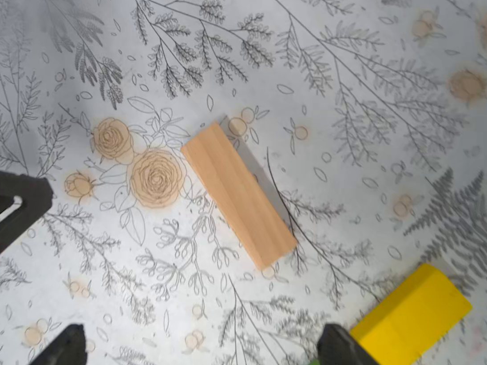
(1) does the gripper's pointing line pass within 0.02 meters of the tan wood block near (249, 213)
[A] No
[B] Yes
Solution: A
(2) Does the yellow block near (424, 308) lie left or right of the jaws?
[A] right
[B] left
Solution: A
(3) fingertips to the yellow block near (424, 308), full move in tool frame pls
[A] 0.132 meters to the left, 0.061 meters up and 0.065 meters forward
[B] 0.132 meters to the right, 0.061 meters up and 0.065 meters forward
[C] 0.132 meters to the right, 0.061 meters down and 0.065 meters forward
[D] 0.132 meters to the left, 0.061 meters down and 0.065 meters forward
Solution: C
